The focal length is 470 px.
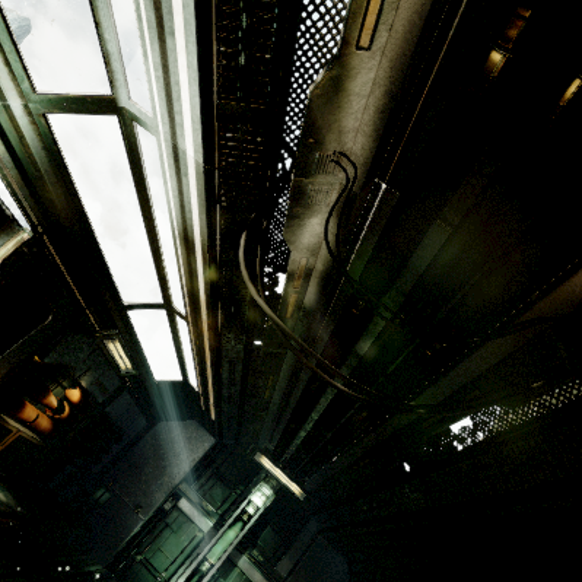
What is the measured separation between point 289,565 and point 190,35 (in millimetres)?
12280

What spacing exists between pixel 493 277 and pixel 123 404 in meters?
9.22

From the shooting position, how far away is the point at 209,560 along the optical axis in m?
11.1

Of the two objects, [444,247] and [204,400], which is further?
[204,400]

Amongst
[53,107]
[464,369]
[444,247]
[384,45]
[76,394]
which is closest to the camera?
[384,45]

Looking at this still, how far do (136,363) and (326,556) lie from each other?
24.0ft

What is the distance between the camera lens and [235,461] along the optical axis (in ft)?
41.7

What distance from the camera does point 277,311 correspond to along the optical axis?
231 inches

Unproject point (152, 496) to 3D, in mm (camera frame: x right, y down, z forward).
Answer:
(-3652, 5435, 11993)

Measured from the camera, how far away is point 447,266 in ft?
12.0

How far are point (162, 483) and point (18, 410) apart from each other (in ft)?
19.9

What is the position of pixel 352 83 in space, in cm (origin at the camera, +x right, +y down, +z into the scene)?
(38, -129, 298)

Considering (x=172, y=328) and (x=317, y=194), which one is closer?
(x=317, y=194)

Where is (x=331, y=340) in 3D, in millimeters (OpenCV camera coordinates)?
(466, 585, 5376)

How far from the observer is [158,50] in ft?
10.1

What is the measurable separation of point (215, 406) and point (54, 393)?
3156 millimetres

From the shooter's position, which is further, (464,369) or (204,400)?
(204,400)

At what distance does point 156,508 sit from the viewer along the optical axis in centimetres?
1187

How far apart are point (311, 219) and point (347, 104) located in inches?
48.0

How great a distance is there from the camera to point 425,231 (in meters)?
3.44

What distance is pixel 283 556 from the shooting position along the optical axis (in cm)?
1172

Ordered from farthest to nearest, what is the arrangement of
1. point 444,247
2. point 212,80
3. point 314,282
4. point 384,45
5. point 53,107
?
point 314,282
point 53,107
point 444,247
point 212,80
point 384,45

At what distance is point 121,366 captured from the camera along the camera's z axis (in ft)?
28.9
